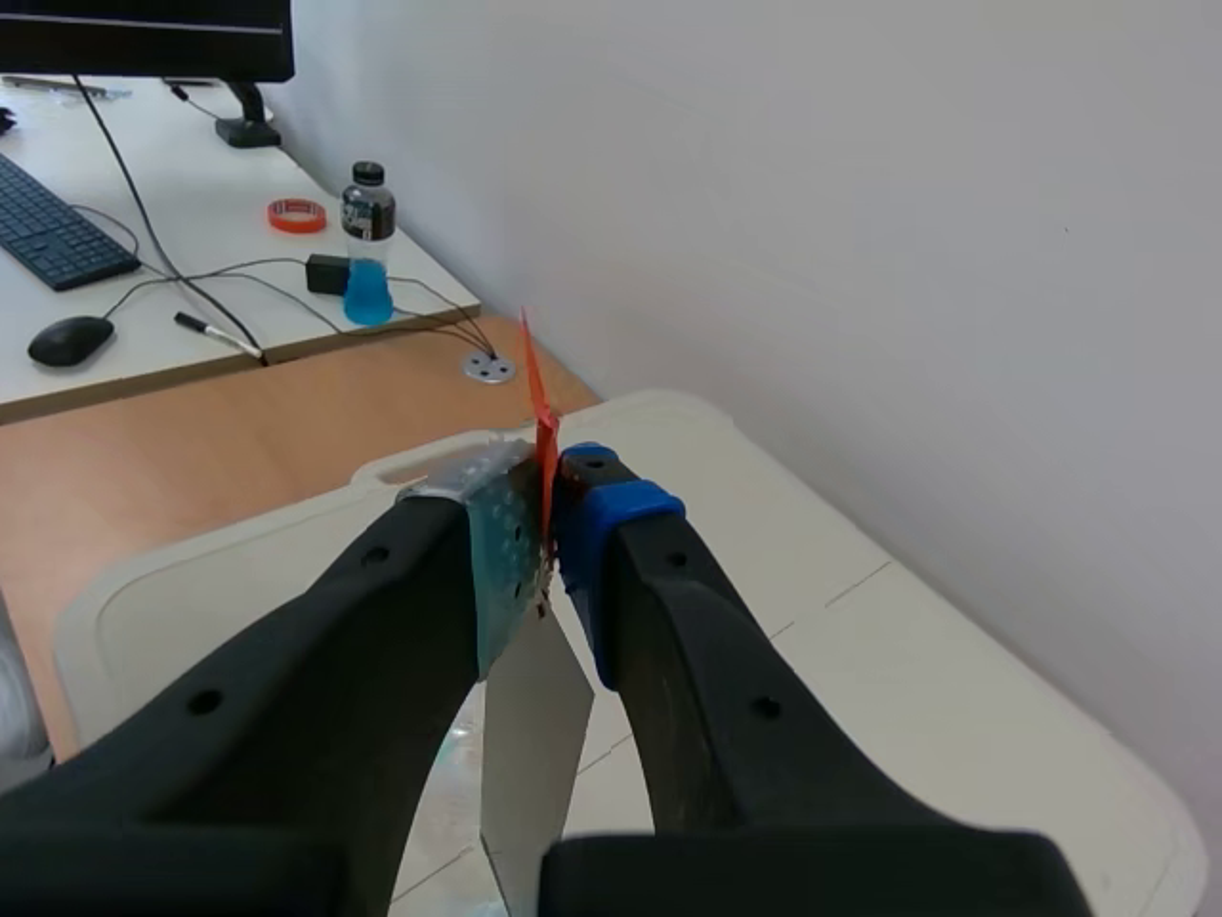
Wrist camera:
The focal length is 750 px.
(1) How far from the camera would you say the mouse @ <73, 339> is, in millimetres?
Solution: 903 millimetres.
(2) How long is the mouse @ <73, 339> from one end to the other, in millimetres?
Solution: 94 millimetres.
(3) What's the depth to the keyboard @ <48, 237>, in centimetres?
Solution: 106.2 centimetres.
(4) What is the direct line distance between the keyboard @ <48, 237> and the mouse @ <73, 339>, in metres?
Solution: 0.280 metres.
